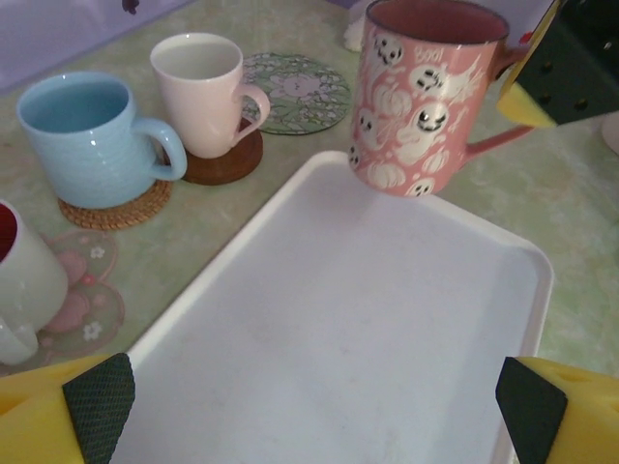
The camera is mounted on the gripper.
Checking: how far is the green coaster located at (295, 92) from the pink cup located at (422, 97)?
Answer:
0.308 m.
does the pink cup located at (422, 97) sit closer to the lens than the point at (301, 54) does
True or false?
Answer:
True.
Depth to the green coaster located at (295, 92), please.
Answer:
0.506 m.
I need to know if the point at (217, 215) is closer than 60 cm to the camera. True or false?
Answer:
True.
